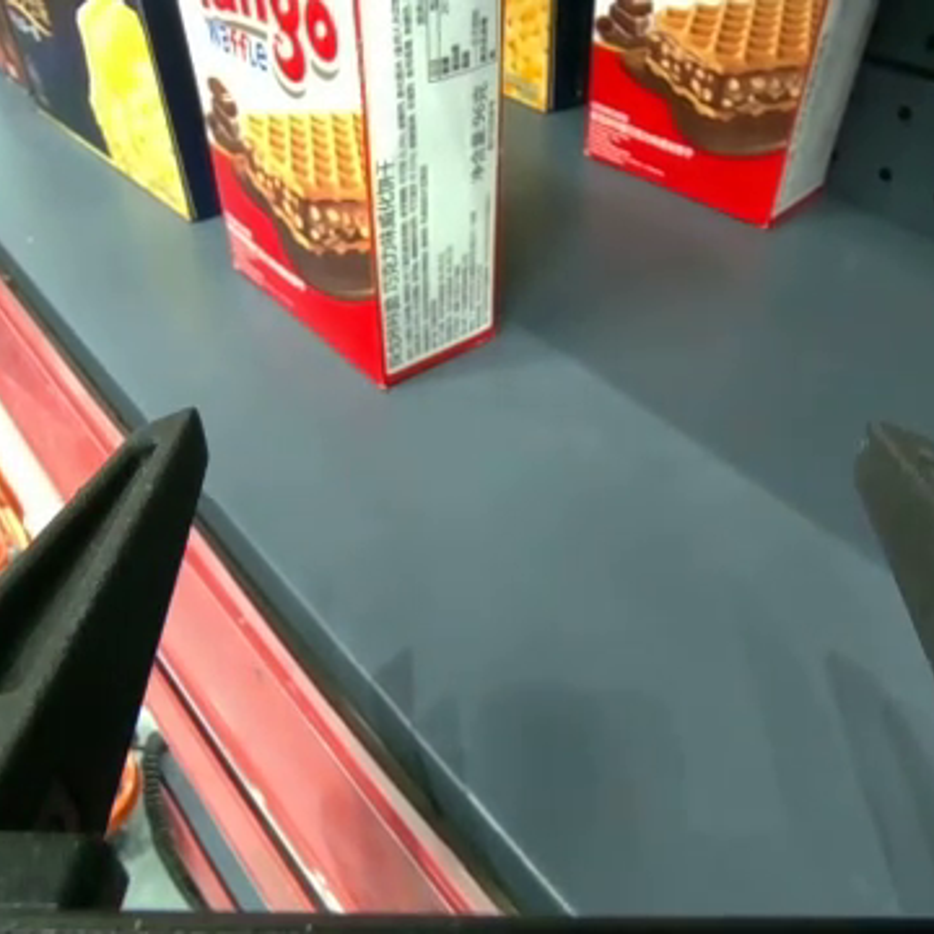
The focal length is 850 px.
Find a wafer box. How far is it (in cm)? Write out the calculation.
Pixel: (719, 73)
Opposite edges: (592, 99), (840, 114)
Span in pixels = √((840 − 592)² + (114 − 99)²) = 248 px
Real span ≈ 9.9 cm
Distance = focal length × real span / span in pixels = 850 × 9.9 / 248 = 33.9 cm
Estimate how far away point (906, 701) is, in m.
0.198
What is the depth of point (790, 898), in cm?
16.9
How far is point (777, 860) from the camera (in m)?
0.174
